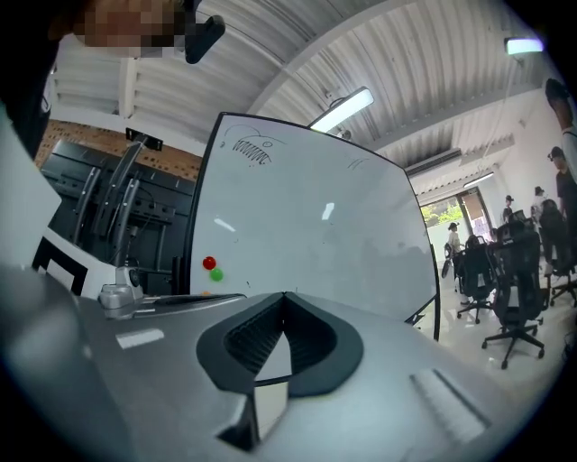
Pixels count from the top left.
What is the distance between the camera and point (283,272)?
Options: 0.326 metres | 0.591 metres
0.326 metres

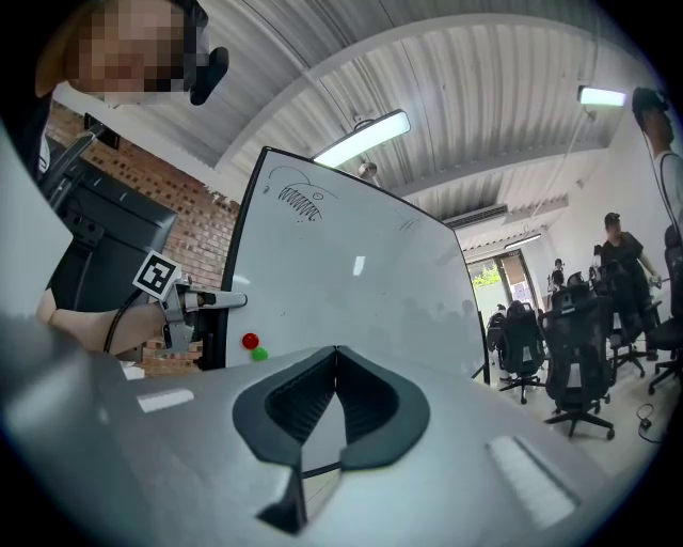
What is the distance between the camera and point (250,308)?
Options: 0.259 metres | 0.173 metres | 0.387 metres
0.259 metres

